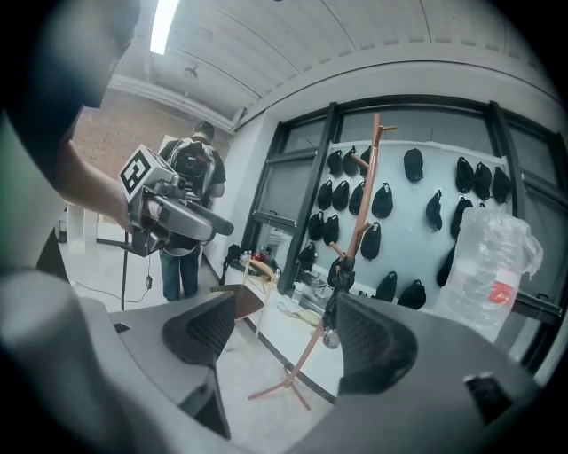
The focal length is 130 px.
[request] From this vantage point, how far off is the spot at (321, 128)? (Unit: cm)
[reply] roughly 148.3 cm
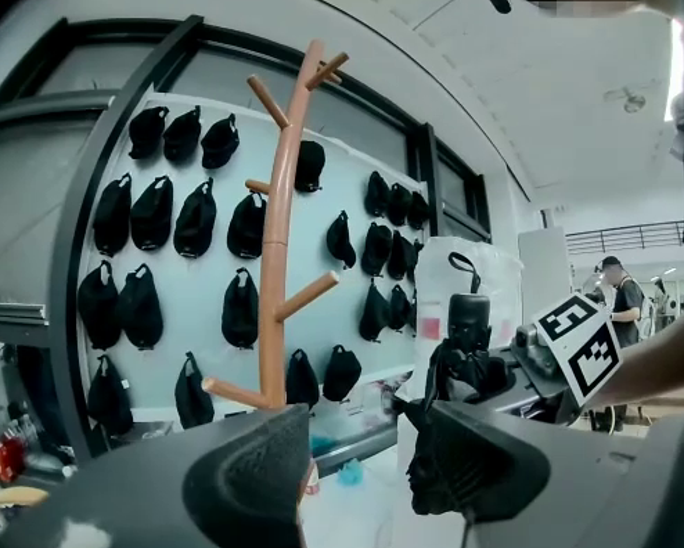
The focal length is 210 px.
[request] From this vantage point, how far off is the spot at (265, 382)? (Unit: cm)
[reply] roughly 23.8 cm
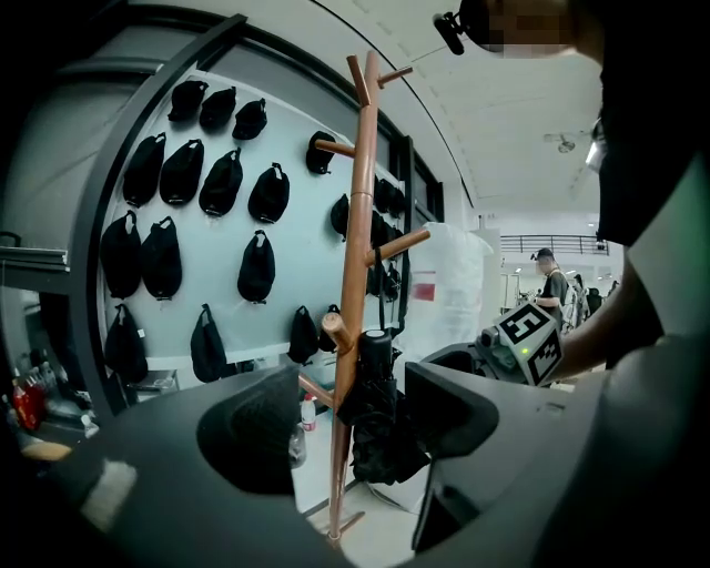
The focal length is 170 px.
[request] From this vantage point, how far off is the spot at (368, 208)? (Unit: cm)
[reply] roughly 21.7 cm
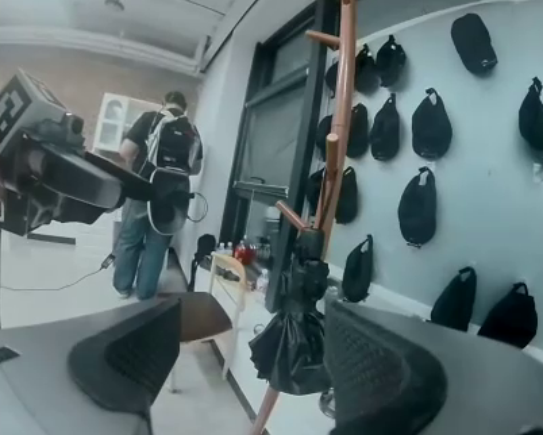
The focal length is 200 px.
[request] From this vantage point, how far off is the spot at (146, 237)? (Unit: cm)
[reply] roughly 137.6 cm
